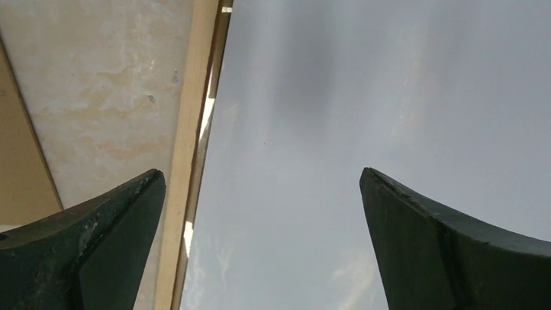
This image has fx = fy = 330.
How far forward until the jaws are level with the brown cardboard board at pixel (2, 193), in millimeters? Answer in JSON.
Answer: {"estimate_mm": 60}
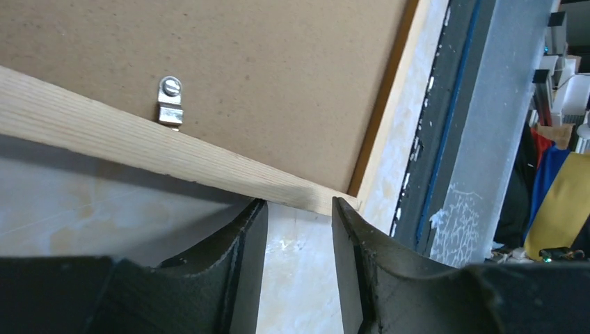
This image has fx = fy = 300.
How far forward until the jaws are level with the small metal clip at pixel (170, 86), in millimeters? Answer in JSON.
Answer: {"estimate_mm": 12}
